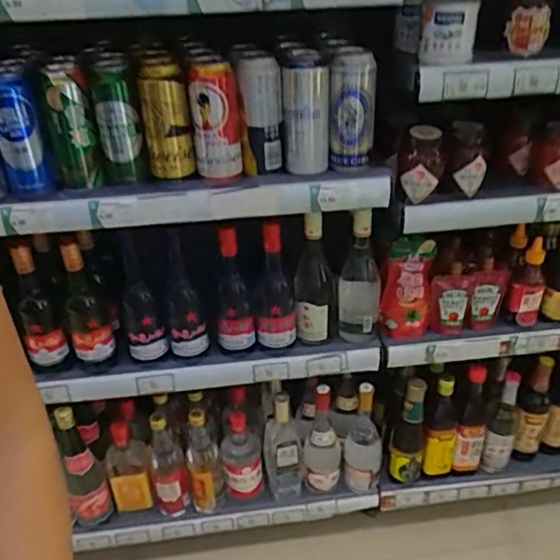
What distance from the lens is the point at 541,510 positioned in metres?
1.237

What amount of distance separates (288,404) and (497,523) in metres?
0.575

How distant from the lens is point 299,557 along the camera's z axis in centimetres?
117.0

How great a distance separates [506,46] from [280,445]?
0.772 metres

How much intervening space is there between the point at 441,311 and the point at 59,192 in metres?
0.669

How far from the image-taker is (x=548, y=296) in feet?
3.312

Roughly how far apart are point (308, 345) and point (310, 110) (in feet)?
1.371

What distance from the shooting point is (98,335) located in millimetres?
929

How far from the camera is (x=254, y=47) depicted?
0.790 meters

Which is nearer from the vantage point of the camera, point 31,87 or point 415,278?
point 31,87

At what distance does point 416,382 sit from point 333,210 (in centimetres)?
40.5

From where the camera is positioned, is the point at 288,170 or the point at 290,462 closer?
the point at 288,170

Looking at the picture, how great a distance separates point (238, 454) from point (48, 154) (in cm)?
65.2

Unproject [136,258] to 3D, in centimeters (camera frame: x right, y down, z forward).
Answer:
(-23.0, -3.5, 88.6)

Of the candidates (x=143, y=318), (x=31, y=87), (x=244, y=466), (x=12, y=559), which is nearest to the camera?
(x=12, y=559)

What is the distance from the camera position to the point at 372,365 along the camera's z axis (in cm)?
99.8

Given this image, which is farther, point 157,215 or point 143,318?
point 143,318

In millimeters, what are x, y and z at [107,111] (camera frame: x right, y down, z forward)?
(-230, -225, 738)

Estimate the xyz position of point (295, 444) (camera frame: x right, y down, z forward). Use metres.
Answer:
(0.029, 0.317, 1.065)

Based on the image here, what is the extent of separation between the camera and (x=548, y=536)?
1.155 meters

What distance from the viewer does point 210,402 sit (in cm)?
116.3

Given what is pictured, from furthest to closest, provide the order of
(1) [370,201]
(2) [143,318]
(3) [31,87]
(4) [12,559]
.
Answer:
(2) [143,318] → (1) [370,201] → (3) [31,87] → (4) [12,559]

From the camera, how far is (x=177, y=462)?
3.491 ft
